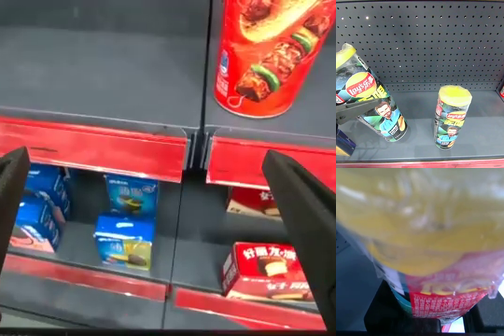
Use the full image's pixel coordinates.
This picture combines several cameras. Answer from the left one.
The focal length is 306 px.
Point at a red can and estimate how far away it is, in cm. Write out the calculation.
Pixel: (268, 56)
Edge pixels: (218, 51), (314, 60)
Apparent size = sqrt((314 - 218)^2 + (60 - 51)^2) = 96 px
Actual size: about 6.5 cm
Depth = focal length * actual size / apparent size = 306 * 6.5 / 96 = 20.7 cm
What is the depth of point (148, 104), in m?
0.26
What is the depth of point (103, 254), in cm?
53.5
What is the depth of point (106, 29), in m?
0.34
